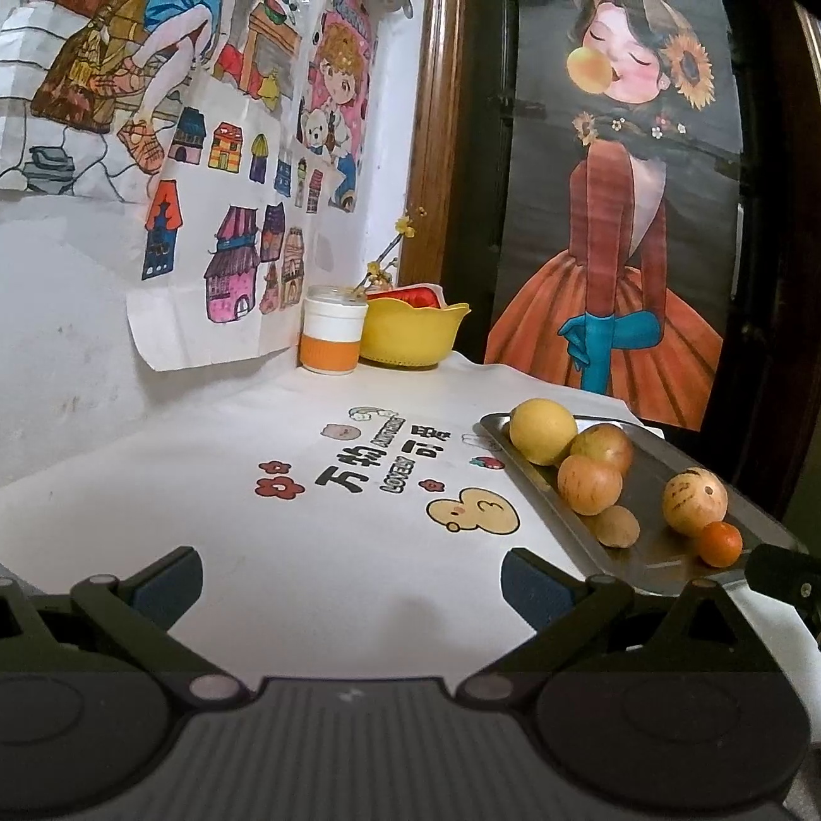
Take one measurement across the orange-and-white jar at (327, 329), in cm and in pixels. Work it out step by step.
Real span: about 7.6 cm
Edge pixels: (303, 327), (361, 333)
Apparent span = sqrt((361 - 303)^2 + (333 - 327)^2) = 58 px
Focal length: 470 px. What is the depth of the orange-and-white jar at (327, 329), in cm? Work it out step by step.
Depth = focal length * real span / apparent span = 470 * 7.6 / 58 = 61.6 cm
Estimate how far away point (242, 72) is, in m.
0.334
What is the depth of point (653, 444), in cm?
42.5
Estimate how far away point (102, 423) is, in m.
0.309
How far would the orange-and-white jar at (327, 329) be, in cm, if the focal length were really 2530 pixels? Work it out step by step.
Depth = focal length * real span / apparent span = 2530 * 7.6 / 58 = 331.5 cm
